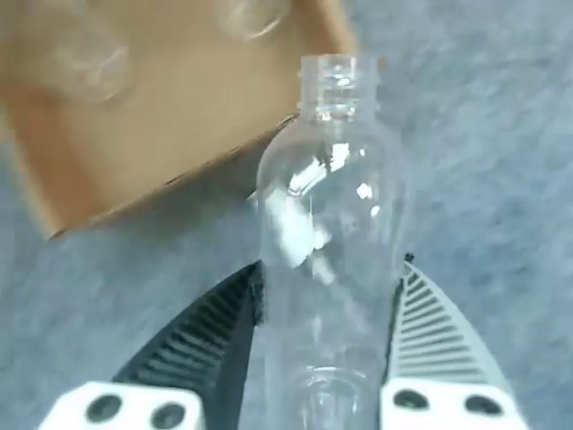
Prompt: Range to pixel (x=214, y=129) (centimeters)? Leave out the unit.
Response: 20.9

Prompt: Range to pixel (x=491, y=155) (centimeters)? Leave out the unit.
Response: 19.5

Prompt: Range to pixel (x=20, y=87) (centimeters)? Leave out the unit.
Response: 19.8

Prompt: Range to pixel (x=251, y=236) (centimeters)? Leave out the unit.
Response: 21.4

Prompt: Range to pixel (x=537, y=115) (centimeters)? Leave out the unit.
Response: 19.1

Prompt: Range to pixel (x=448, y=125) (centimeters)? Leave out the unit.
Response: 19.6

